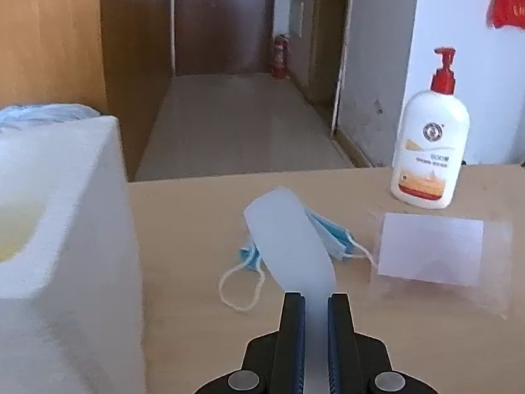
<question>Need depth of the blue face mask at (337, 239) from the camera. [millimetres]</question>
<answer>369 mm</answer>
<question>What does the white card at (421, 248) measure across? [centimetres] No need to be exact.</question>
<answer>6 cm</answer>
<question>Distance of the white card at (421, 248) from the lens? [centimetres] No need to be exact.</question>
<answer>34 cm</answer>
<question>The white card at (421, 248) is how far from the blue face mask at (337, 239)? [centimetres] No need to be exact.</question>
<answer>8 cm</answer>
